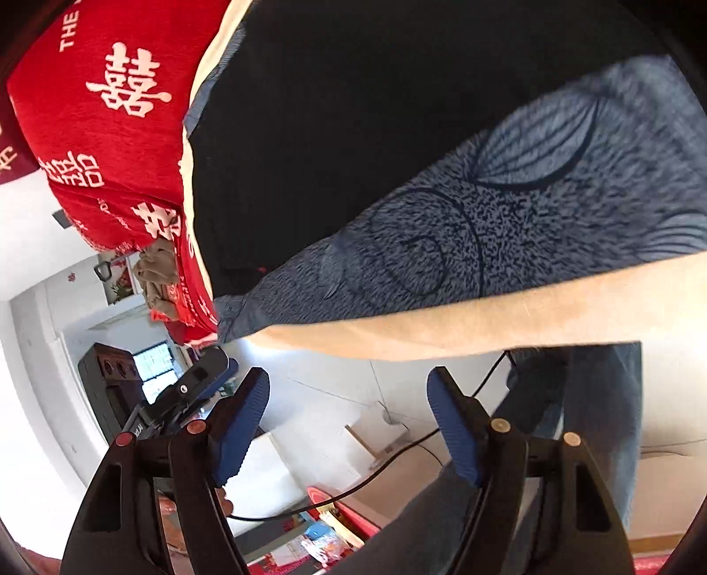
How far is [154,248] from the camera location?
1070 millimetres

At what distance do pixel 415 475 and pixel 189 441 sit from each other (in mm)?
1158

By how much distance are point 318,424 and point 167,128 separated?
162.3 centimetres

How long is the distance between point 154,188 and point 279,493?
4.107 metres

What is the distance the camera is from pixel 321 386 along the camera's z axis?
1339 mm

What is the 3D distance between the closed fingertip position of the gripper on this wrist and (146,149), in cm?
71.0

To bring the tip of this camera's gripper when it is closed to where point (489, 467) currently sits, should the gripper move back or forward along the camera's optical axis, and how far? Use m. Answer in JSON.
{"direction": "back", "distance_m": 0.074}

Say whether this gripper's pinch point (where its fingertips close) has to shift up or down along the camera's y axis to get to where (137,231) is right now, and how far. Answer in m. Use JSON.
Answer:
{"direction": "up", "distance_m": 0.336}

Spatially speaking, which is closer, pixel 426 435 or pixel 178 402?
pixel 178 402

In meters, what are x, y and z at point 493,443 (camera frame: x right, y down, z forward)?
(0.043, 0.042, 0.063)

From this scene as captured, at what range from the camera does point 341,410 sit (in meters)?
1.255

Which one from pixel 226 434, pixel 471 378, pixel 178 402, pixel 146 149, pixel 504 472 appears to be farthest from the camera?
pixel 471 378

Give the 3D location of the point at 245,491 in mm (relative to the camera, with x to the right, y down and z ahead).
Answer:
(-1443, 2709, 2933)

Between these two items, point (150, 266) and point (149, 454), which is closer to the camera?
point (149, 454)

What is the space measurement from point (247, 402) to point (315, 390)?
4.564ft

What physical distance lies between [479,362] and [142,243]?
1.468 m

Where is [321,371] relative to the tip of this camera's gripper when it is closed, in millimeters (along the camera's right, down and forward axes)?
(-128, 314, 1161)

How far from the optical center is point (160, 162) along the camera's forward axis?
0.522 metres

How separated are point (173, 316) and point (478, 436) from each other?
60.15 inches

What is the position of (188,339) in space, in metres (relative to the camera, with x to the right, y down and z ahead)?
(-0.924, 0.235, 1.373)

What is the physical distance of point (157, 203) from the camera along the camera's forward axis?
0.736 metres

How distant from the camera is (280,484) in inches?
125.79

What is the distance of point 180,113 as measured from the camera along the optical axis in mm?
382

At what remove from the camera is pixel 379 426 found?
1.045 metres

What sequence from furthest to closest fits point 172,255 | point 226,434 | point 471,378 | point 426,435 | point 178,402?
point 172,255, point 426,435, point 471,378, point 178,402, point 226,434

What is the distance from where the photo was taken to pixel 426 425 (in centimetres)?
84.9

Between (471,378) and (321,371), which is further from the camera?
(321,371)
